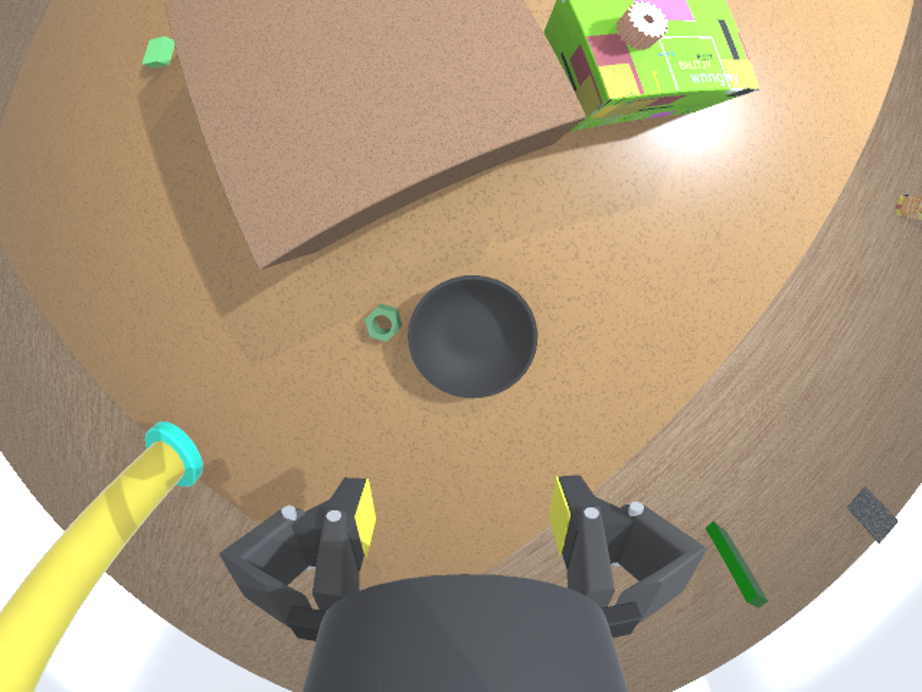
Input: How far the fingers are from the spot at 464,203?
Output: roughly 8.7 in
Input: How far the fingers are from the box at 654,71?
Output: roughly 9.4 in
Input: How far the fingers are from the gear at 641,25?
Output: roughly 9.4 in
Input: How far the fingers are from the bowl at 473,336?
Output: roughly 7.6 in
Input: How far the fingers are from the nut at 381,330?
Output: roughly 8.1 in
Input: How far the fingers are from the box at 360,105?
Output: roughly 7.7 in
